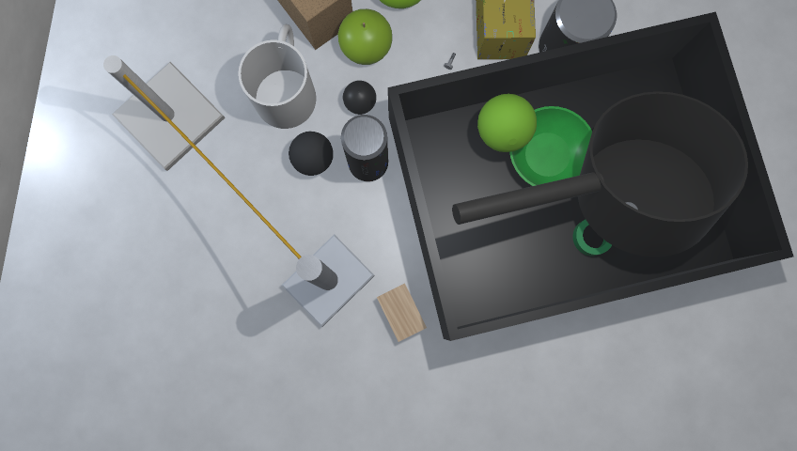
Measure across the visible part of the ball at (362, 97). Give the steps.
Real size ≈ 4.1 cm
Edges: (343, 97), (375, 97)
Size in the image = 375 − 343 = 32 px
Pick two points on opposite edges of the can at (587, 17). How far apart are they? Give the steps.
Real size ≈ 8.5 cm
Edges: (545, 27), (616, 11)
Size in the image = √((616 − 545)² + (27 − 11)²) = 73 px
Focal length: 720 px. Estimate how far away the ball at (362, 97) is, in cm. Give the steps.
Depth = focal length × real size / size in the image = 720 × 4.1 / 32 = 92.2 cm
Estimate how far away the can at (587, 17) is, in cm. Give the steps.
Depth = focal length × real size / size in the image = 720 × 8.5 / 73 = 83.8 cm
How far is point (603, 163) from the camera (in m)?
0.89
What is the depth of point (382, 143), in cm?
81.0
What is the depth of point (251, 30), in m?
0.97
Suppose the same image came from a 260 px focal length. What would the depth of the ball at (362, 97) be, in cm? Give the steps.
Depth = focal length × real size / size in the image = 260 × 4.1 / 32 = 33.3 cm
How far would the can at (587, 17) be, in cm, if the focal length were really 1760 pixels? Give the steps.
Depth = focal length × real size / size in the image = 1760 × 8.5 / 73 = 204.9 cm
